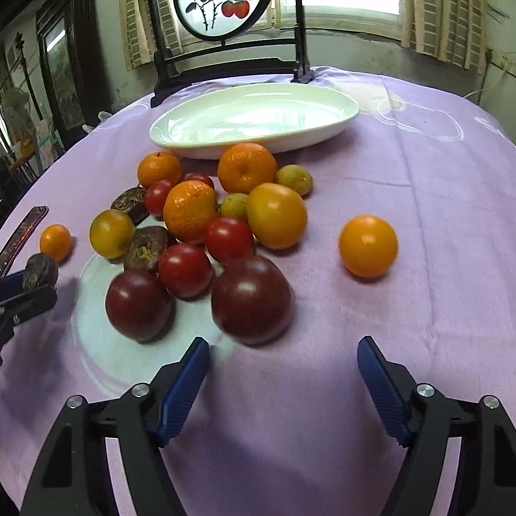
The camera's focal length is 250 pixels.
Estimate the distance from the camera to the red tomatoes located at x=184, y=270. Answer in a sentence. I'd say 12.5 cm.
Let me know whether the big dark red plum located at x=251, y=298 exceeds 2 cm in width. yes
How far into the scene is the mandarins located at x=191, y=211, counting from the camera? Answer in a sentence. The camera is 14.1 cm from the mandarins located at x=191, y=211.
